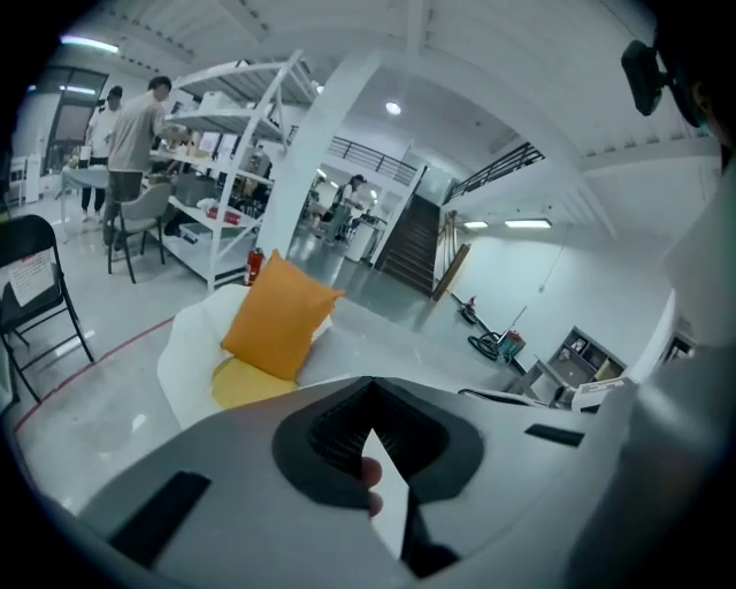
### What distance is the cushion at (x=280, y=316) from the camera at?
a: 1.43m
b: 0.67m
b

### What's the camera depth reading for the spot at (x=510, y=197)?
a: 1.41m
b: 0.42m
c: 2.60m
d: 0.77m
c

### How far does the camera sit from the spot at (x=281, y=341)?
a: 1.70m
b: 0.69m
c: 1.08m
b

